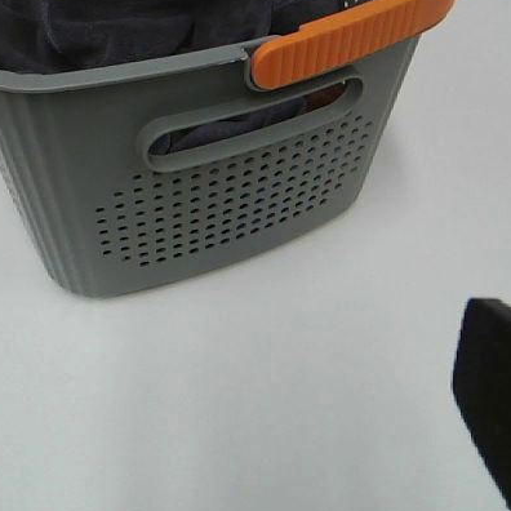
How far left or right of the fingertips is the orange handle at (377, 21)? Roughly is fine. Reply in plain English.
0.08 metres to the right or so.
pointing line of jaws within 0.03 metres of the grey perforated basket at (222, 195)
no
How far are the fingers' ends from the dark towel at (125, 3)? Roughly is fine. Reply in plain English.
Distance is 0.36 metres.
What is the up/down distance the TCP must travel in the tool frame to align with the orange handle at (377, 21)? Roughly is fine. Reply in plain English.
You need 0.04 metres up.
